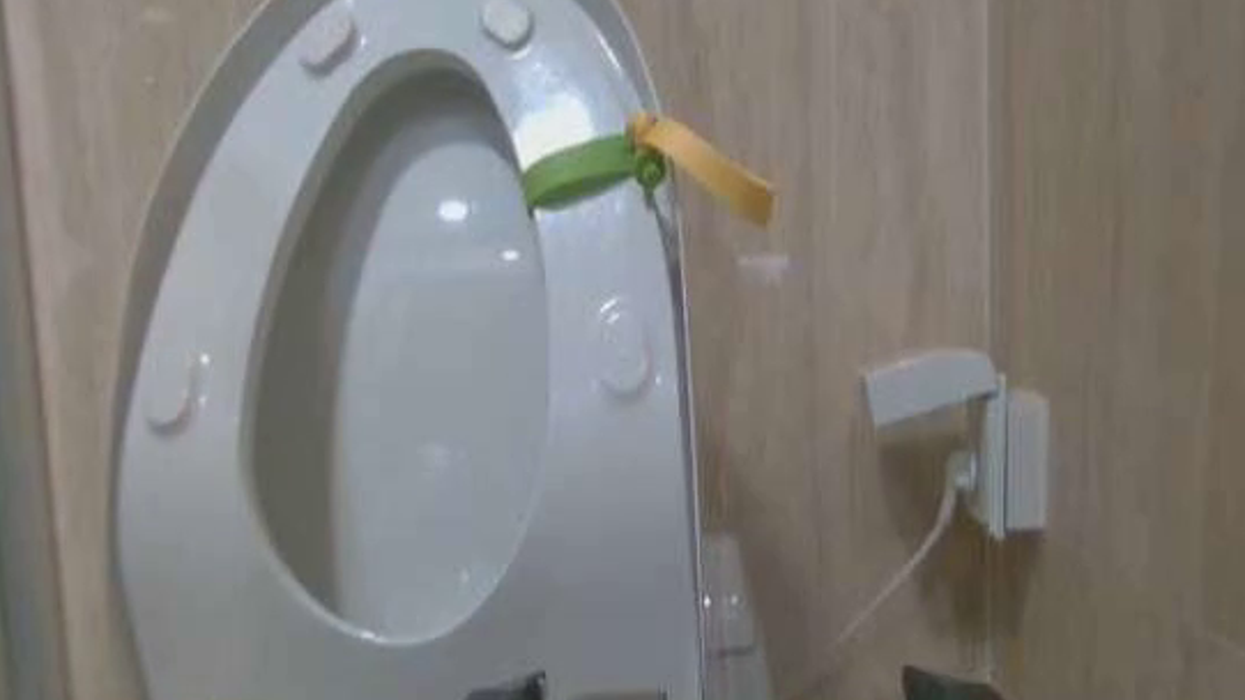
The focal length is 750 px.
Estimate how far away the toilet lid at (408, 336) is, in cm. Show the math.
Actual span ≈ 37.2 cm
Edge pixels: (127, 343), (682, 330)
Apparent span = sqrt((682 - 127)^2 + (343 - 330)^2) = 555 px
Depth = focal length * actual span / apparent span = 750 * 37.2 / 555 = 50.3 cm
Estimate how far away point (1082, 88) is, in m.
0.588
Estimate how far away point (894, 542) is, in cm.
80.7
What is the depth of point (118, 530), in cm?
48.1
